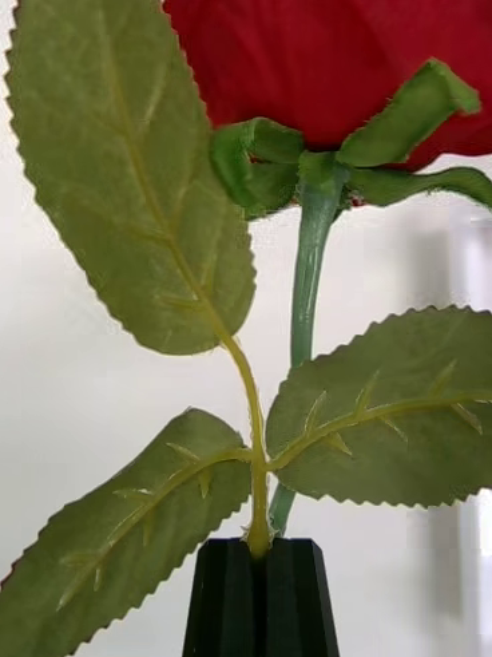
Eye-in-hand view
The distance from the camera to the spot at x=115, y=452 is 40 cm.
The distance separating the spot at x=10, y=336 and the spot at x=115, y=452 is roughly 12 cm.
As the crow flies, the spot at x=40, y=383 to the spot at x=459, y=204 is 32 cm.
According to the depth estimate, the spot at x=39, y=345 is 39 cm from the camera.
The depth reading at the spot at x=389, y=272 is 36 cm.
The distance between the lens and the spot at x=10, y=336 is 39 cm.
